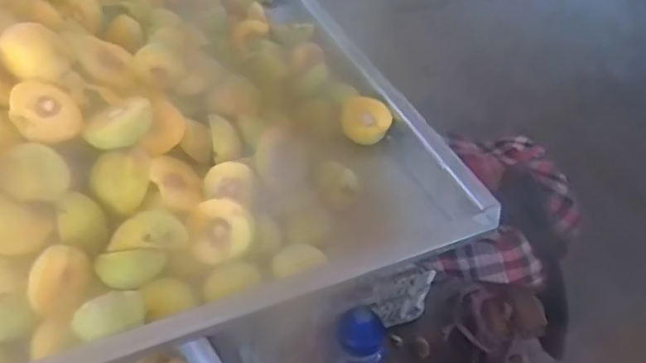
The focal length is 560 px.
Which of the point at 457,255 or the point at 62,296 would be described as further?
the point at 457,255

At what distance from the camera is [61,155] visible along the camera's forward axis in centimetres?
50.6

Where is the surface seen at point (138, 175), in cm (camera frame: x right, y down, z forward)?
(-16.7, -0.6, 51.0)

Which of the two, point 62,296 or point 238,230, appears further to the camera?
point 238,230

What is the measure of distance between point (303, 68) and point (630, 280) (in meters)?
0.704

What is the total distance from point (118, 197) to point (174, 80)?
19.5 cm

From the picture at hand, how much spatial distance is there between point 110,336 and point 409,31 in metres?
1.493

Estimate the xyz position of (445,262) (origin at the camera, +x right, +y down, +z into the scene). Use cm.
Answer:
(14.6, 9.6, 67.0)

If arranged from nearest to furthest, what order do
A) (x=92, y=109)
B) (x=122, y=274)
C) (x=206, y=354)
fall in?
1. (x=122, y=274)
2. (x=92, y=109)
3. (x=206, y=354)

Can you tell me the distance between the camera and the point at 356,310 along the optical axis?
755 mm

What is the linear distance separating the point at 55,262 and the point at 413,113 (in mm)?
420

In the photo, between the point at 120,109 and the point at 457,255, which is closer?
the point at 120,109

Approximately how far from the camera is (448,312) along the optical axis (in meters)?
0.754

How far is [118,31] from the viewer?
27.88 inches

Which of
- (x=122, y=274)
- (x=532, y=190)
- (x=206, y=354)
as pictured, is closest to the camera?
(x=122, y=274)

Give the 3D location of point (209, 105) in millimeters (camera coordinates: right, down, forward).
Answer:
(-132, -88, 654)

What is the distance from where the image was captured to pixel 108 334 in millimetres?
441

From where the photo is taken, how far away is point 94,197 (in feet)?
1.706

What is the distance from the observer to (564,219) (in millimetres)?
692

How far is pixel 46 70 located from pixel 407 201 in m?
0.392

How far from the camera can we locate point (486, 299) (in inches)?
26.45

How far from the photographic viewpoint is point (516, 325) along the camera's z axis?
663 mm

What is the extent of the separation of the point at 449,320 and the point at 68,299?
18.99 inches
